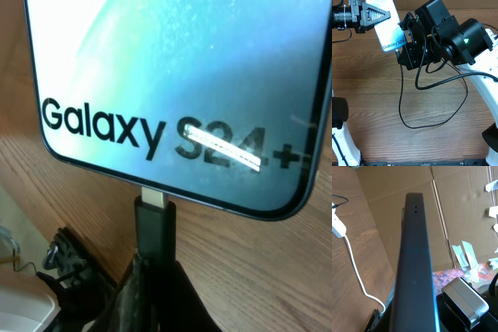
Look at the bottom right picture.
**Question:** Depth to the cardboard wall seen at (394, 198), please.
a) 1858 millimeters b) 941 millimeters c) 1322 millimeters
**Answer:** b

**Question:** By what amount is the spot at (434, 243) deeper than the spot at (335, 302)?
a) 137 millimeters b) 503 millimeters c) 263 millimeters
**Answer:** b

**Question:** How far does the spot at (470, 221) lie from the point of view of this shot?
a) 950 millimeters b) 437 millimeters c) 2065 millimeters
**Answer:** a

**Question:** Find the depth of the spot at (467, 313).
a) 67 millimeters b) 134 millimeters c) 34 millimeters
**Answer:** b

**Question:** Give me the depth of the spot at (372, 196).
a) 334 millimeters b) 564 millimeters c) 950 millimeters d) 198 millimeters
**Answer:** c

**Question:** Is the spot at (346, 238) or the spot at (485, 259) the nearer one?
a) the spot at (346, 238) b) the spot at (485, 259)
**Answer:** a

**Question:** Could you work out the distance between the cardboard wall seen at (394, 198) and the spot at (470, 221)?
a) 496 millimeters b) 1290 millimeters c) 800 millimeters d) 2081 millimeters
**Answer:** a

